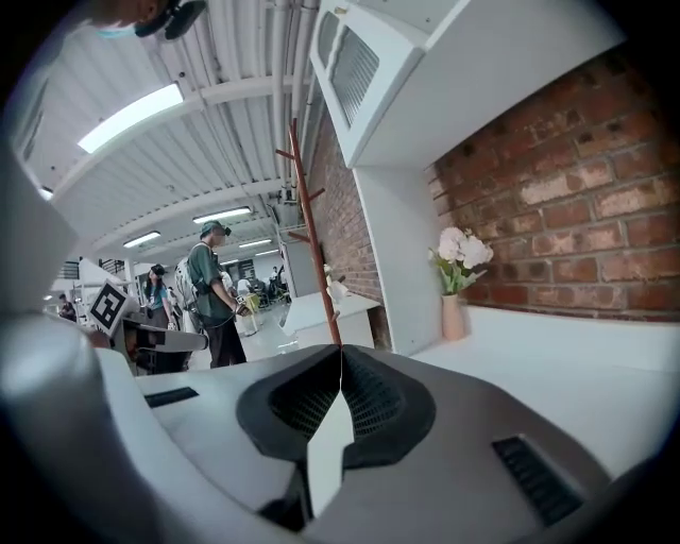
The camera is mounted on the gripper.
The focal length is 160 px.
Q: Is the point at (425, 162) nearer to the point the photo was taken from than the point at (453, 250)? Answer yes or no.
A: No
Q: Depth of the point at (282, 281) from the viewer? Reply in plain English.
A: The photo places the point at (282, 281) at a depth of 4205mm.
Q: Would you say the point at (429, 326) lies more than 200mm from where the camera is? Answer yes or no.
A: Yes
Q: Depth to the point at (414, 282), please. Reply in plain English.
A: The distance between the lens and the point at (414, 282) is 395mm.
Q: What's the depth of the point at (369, 302) in this frame? Reply in plain English.
A: By my estimate, the point at (369, 302) is 1098mm from the camera.
Q: Depth of the point at (461, 185) from the viewer? Reply in plain English.
A: Looking through the camera, the point at (461, 185) is about 387mm away.
